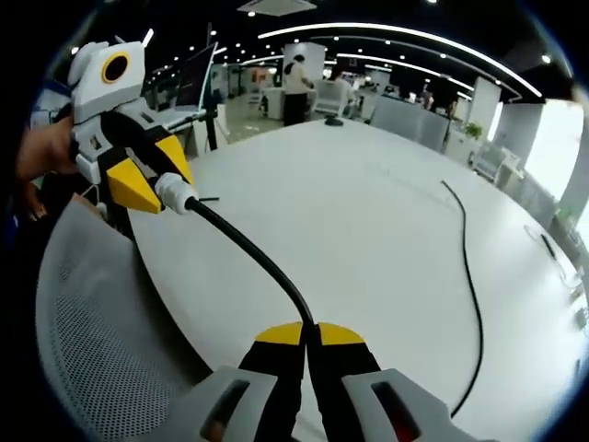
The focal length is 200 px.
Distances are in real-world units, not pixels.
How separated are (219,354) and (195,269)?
0.13m

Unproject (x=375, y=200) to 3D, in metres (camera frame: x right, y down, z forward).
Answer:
(0.160, -0.064, 0.407)

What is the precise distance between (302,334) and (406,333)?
7.42 inches

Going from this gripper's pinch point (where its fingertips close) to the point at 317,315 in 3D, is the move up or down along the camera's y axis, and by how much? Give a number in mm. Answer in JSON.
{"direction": "down", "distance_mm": 43}

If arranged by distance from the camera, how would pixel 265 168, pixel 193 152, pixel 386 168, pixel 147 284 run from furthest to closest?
pixel 193 152 > pixel 386 168 > pixel 265 168 > pixel 147 284

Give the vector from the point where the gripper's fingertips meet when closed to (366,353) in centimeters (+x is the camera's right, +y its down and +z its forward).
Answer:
(2.3, -0.9, -5.8)

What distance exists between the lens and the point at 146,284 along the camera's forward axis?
22.7 centimetres

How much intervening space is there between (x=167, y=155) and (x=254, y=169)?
0.38 m

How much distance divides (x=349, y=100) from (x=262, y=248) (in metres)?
3.21

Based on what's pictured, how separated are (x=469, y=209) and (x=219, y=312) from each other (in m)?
0.67

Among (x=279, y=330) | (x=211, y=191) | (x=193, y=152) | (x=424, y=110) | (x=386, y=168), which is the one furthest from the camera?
(x=193, y=152)

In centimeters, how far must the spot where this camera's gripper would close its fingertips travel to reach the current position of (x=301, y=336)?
4.1

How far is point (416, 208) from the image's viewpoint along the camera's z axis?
15.72 inches

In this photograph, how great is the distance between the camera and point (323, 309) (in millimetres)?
225

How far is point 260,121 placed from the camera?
366.1 centimetres

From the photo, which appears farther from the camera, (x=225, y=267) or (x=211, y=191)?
(x=211, y=191)

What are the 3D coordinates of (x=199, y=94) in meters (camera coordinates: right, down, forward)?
(-0.320, -0.414, 0.426)

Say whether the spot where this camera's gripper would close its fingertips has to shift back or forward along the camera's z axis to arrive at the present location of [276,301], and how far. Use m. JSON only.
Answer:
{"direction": "forward", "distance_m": 0.104}

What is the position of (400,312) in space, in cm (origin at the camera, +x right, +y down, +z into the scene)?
(13.0, 11.1, 22.0)

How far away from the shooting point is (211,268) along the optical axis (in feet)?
0.84

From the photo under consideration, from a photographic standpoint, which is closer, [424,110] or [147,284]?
[147,284]

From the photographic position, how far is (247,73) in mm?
3987

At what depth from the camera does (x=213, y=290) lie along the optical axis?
0.23 m

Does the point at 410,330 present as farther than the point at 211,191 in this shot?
No

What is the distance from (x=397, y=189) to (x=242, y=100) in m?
5.20

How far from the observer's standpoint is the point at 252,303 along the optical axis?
22.5 centimetres

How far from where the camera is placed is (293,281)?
0.831 ft
